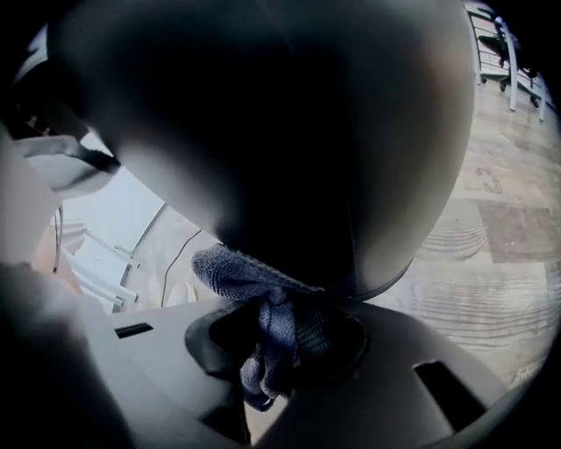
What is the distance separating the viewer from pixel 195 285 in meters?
0.287

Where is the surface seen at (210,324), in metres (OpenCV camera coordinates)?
(-0.029, 0.044, 0.045)

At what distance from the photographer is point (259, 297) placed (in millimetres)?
86

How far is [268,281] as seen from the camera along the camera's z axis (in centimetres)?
8.9

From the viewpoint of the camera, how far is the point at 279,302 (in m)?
0.082

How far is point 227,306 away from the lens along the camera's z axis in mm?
68

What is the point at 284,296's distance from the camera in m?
0.083

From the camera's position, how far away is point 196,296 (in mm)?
259

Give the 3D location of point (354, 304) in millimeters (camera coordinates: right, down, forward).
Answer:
(43, 46, 62)

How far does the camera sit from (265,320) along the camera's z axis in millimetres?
84

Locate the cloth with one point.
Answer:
(236, 267)
